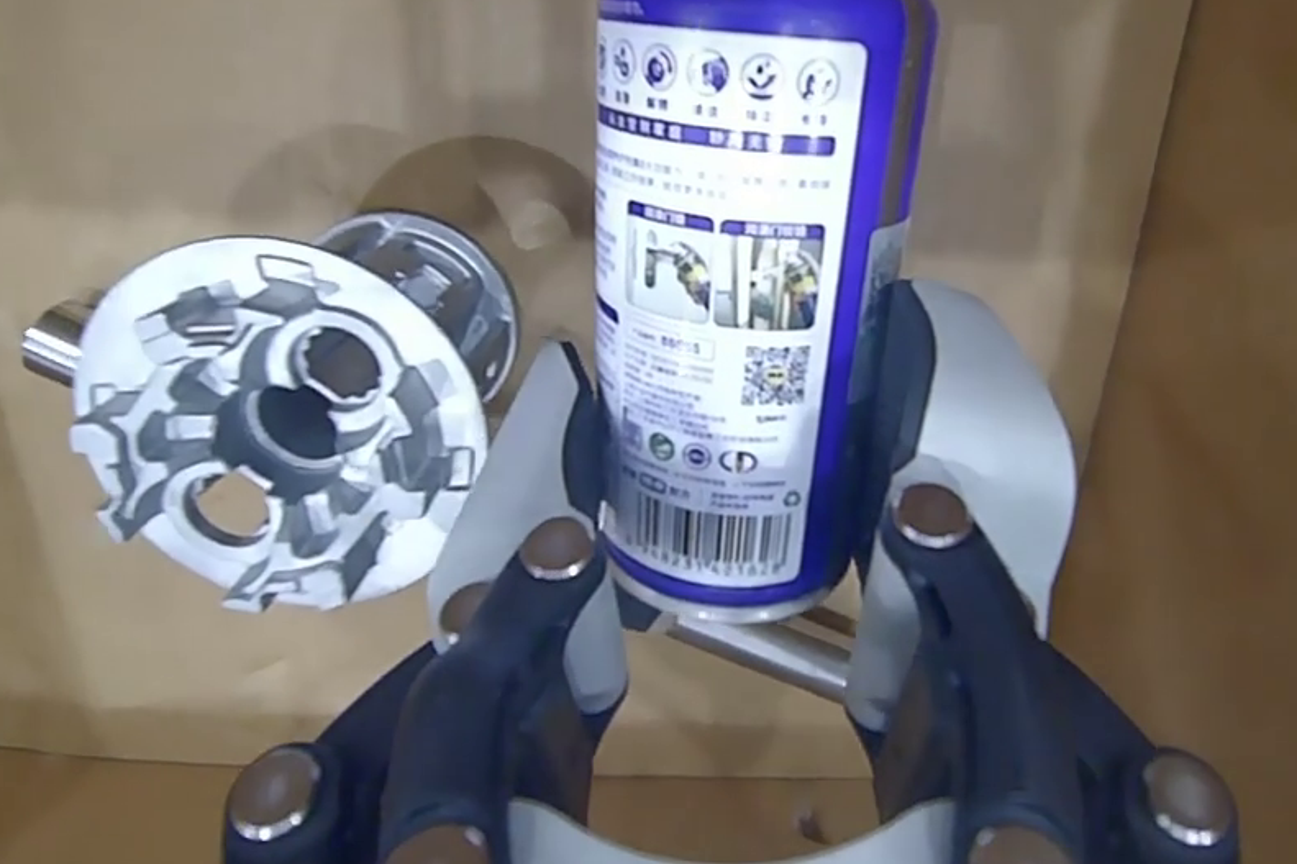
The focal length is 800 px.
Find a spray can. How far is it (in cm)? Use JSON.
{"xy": [764, 54], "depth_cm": 9.3}
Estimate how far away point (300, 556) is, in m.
0.113
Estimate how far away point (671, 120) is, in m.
0.097
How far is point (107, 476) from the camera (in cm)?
10.5
